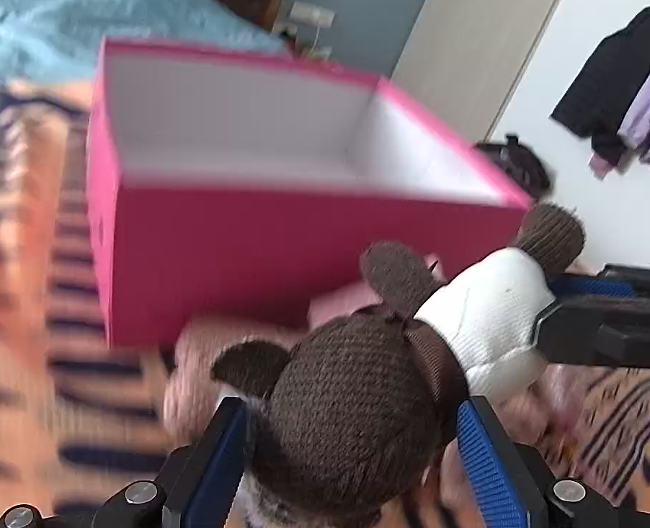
pixel column 504, row 519 or pixel column 147, row 247 nearer to camera
A: pixel column 147, row 247 B: pixel column 504, row 519

B

pixel column 647, row 472 or pixel column 263, row 393 nearer to camera
A: pixel column 263, row 393 B: pixel column 647, row 472

A

pixel column 413, row 279 or pixel column 199, row 370 nearer to camera
A: pixel column 199, row 370 B: pixel column 413, row 279

B

What's the depth to pixel column 254, row 114?
A: 0.43 meters B: 0.22 meters C: 0.85 meters

A

